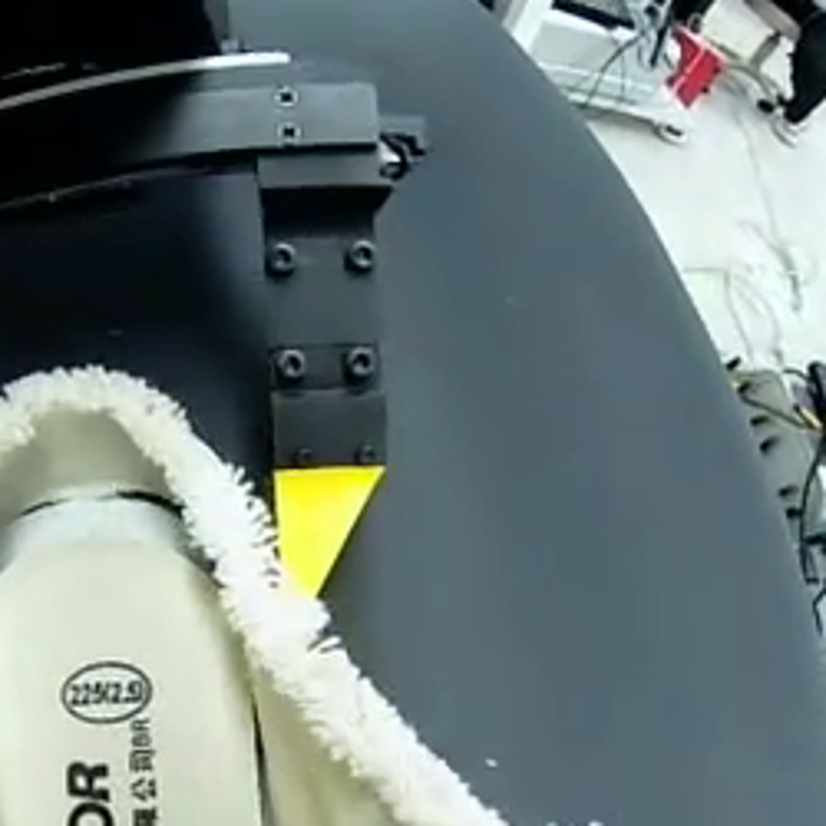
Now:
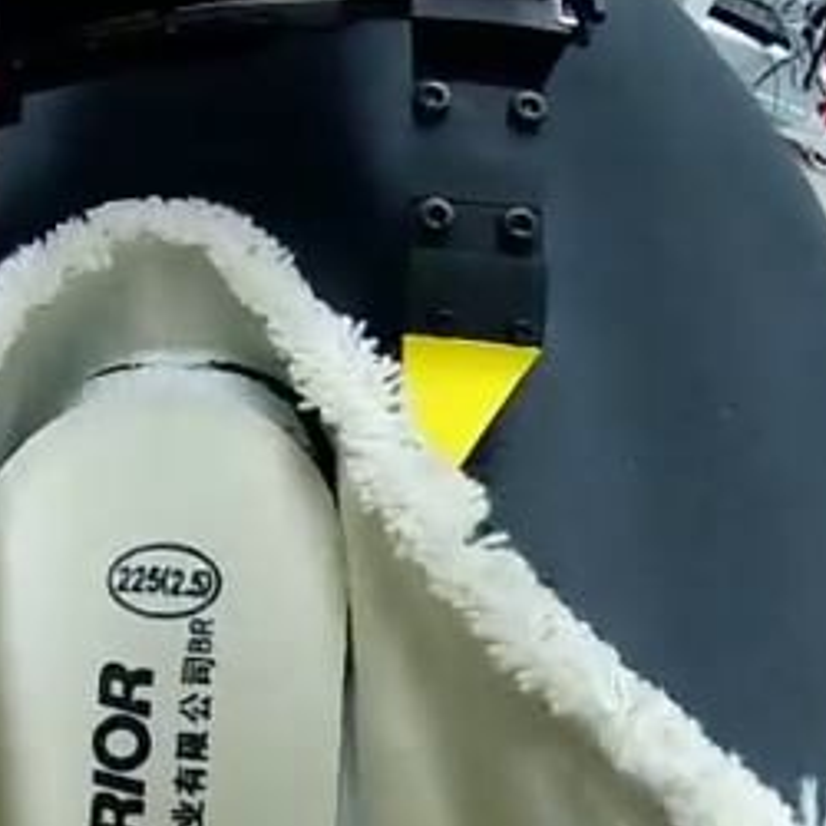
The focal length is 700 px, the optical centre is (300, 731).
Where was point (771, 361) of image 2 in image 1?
[603, 398]
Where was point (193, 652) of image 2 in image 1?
[136, 746]
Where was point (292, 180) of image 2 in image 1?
[166, 304]
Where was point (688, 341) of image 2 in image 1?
[524, 398]
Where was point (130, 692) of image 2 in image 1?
[92, 783]
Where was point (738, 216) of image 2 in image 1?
[568, 261]
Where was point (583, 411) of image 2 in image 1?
[434, 483]
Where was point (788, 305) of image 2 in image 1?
[617, 340]
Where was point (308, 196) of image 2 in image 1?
[182, 319]
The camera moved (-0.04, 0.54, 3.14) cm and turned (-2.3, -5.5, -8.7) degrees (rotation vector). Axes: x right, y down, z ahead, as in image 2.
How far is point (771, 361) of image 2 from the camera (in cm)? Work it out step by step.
Same point in image 1: (603, 398)
Lens distortion: too large to triangulate
Estimated depth ≈ 12.8 cm
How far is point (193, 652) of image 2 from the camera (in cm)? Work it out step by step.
Same point in image 1: (136, 746)
Lens distortion: small
Corrected for the turn = (136, 746) rotated by (2.3, 5.5, 8.7) degrees = (207, 698)
Parallax in y = 698 - 652 = 46 px
Pixels from centre = 698 - 731 = -33 px
Depth = (focal length · move down - pixels from centre · move ahead) / parallax = (700 · 0.54 - (-33) · 3.14) / 46 = (378 - (-103.62)) / 46 = 481.62 / 46 = 10.5 cm
